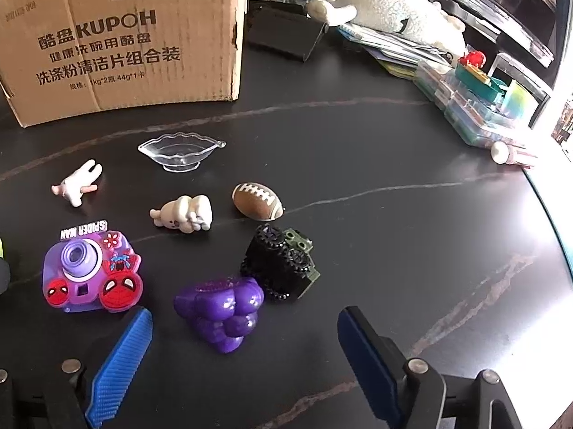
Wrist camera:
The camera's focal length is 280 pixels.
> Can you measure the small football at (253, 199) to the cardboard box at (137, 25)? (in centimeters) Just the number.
16.1
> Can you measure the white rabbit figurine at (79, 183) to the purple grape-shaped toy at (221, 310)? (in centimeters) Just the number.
13.6
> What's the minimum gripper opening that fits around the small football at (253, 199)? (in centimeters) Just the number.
2.0
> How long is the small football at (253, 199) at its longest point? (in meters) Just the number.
0.032
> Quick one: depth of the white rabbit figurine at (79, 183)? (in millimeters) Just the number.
167
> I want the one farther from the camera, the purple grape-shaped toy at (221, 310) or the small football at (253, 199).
small football
